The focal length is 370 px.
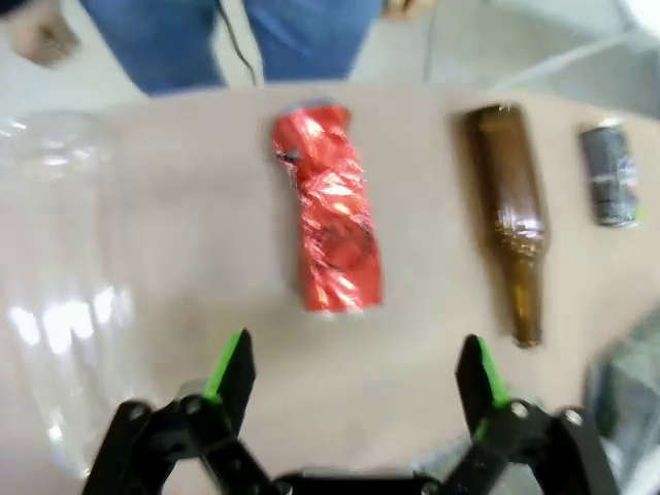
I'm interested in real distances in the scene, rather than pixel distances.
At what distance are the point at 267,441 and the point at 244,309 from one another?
10.2 centimetres

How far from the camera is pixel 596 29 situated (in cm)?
160.3

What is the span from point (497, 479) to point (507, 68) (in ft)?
5.630

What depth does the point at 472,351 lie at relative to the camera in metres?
0.127

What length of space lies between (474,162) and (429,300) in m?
0.125

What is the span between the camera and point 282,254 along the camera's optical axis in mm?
254

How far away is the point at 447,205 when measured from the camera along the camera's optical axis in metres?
0.293

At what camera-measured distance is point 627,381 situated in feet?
0.940

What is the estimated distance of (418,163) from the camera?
0.285 meters

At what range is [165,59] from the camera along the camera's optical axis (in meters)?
0.434

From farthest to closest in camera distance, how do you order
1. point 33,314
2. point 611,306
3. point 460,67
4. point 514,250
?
point 460,67, point 611,306, point 514,250, point 33,314

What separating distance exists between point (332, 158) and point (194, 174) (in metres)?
0.094

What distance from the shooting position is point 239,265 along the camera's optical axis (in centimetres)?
24.5

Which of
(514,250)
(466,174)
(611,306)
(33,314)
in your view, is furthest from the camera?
(611,306)

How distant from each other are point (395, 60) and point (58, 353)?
132.1 cm

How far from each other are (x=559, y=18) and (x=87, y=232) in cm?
233.5

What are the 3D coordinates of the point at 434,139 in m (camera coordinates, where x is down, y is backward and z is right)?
(-0.093, -0.290, 0.086)

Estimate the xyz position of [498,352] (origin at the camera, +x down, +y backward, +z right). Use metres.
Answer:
(0.091, -0.311, 0.155)

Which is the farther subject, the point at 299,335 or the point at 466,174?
the point at 466,174

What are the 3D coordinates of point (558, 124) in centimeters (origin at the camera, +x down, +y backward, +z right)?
(-14.2, -34.3, 25.3)

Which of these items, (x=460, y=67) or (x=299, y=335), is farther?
(x=460, y=67)

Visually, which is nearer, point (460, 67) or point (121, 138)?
point (121, 138)

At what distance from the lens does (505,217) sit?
0.264 metres
